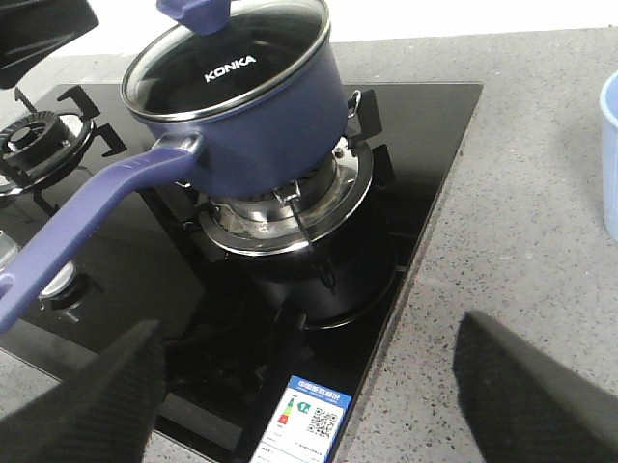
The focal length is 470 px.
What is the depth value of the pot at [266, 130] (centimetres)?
That's 32.4 cm.
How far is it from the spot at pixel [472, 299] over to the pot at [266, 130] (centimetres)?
18.5 cm
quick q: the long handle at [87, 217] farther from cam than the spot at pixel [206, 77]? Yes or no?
No
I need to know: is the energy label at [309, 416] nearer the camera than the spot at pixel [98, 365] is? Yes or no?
No
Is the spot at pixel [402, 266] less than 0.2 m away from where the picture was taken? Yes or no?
No
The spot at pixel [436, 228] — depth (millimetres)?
382 mm.
